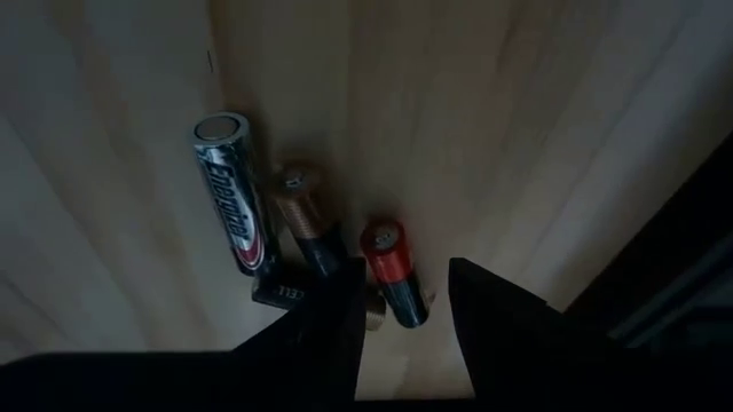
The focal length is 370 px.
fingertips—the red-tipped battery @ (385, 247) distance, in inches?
Around 0.4 inches.
